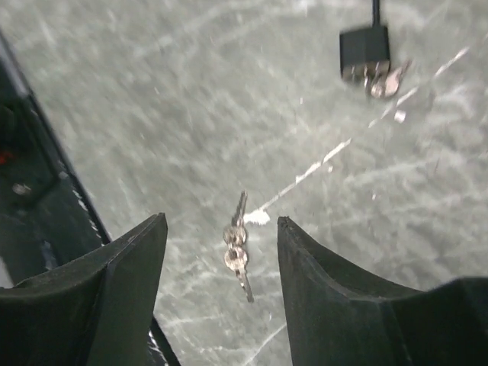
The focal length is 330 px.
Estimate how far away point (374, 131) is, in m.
0.24
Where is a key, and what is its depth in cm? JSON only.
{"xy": [236, 258], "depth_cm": 26.6}
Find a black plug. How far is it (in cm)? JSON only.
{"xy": [364, 45], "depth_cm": 23.0}
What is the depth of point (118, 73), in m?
0.33
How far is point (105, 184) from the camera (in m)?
0.32
